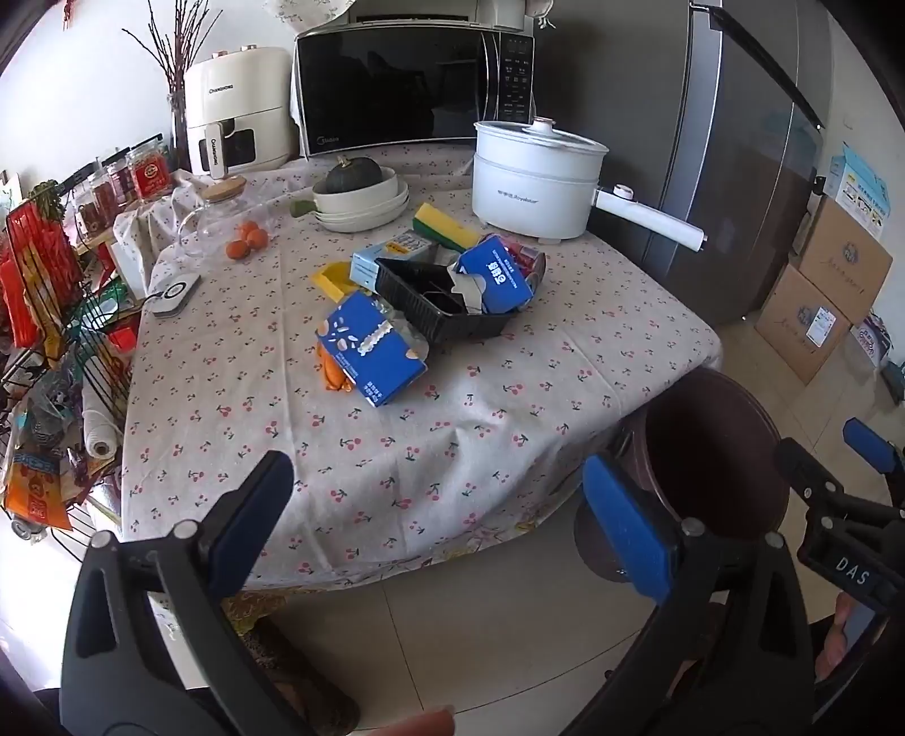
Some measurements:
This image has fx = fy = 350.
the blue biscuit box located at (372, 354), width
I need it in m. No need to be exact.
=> 0.06 meters, roughly.
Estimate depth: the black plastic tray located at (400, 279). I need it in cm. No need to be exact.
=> I'd estimate 30 centimeters.
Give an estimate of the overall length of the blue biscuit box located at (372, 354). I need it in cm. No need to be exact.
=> 9 centimeters, roughly.
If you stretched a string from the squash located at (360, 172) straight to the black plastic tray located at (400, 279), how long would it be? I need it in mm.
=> I'd say 329 millimeters.
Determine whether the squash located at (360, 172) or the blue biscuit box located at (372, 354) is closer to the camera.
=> That would be the blue biscuit box.
